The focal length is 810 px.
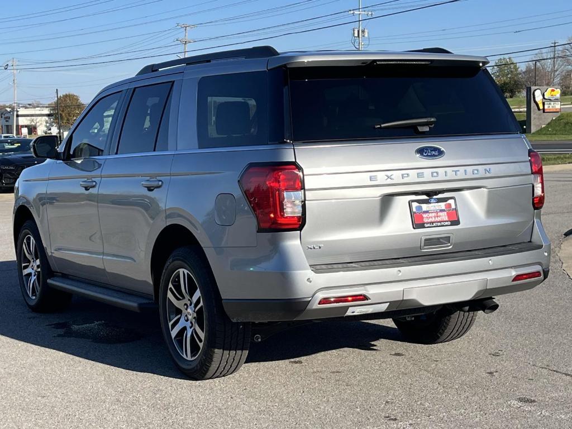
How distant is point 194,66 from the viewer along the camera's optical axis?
5.59 m

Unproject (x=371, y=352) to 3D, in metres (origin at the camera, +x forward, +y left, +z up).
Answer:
(5.95, -0.63, -1.01)

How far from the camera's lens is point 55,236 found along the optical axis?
7.16 meters

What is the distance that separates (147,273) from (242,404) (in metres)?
1.40

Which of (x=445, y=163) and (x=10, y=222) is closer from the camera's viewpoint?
(x=445, y=163)

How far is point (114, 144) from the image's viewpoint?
6352 millimetres

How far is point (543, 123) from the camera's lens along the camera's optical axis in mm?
64750

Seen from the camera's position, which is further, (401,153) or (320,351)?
(320,351)

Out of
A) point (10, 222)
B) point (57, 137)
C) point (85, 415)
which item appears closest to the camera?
point (85, 415)

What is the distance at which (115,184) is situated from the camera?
6.06 m

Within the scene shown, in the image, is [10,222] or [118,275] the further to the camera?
[10,222]

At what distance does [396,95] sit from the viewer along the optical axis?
4.97 metres

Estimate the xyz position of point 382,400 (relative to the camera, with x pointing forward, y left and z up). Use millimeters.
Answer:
(4812, -574, -1100)

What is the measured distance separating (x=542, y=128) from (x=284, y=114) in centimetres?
6270

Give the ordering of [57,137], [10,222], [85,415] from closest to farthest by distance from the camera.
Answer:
[85,415], [57,137], [10,222]

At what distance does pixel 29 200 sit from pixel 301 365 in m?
3.37

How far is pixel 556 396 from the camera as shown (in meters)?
4.79

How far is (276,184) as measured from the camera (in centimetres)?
452

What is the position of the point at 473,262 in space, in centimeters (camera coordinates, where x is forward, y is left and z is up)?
(491, -113, -29)

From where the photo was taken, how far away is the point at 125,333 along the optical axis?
6.71 metres

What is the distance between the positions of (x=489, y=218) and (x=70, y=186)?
3535 mm

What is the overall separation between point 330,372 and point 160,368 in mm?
1197

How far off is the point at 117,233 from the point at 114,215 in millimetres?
135
